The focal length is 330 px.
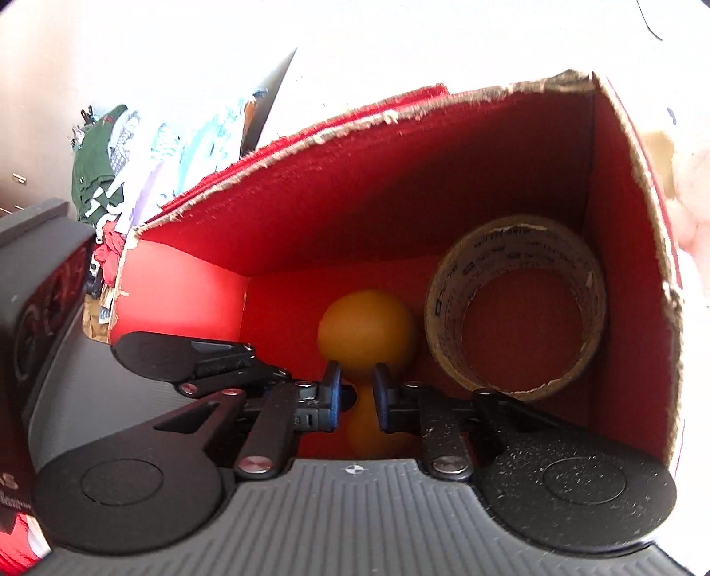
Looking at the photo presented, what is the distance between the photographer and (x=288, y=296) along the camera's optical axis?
0.260 metres

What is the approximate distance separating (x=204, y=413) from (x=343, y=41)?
0.451 meters

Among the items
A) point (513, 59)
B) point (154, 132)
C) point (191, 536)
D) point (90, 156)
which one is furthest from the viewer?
point (154, 132)

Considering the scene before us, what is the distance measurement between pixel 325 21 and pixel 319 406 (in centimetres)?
53.0

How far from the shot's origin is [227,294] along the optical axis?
27.6 centimetres

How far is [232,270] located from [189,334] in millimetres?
68

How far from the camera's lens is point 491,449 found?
2.64 inches

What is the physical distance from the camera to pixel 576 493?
4.1 cm

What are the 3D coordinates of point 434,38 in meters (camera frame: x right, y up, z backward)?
(0.082, 0.262, -0.262)

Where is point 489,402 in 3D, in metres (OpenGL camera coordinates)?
(0.037, -0.030, -0.082)

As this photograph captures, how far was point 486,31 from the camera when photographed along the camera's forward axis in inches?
9.00

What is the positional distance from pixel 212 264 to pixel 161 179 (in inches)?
12.16

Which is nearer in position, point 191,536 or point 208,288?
point 191,536

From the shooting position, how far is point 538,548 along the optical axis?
3.2 cm

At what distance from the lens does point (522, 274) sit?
0.543 ft

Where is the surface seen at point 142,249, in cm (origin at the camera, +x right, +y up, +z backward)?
(-15.9, 3.2, -21.2)

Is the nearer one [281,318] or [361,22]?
[281,318]

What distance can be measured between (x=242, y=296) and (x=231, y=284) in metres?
0.016

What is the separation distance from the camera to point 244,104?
1.498 ft

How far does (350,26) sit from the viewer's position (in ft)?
1.151

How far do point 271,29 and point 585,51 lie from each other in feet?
1.488

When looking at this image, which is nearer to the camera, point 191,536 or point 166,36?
point 191,536

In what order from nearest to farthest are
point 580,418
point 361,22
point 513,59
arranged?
point 580,418 → point 513,59 → point 361,22
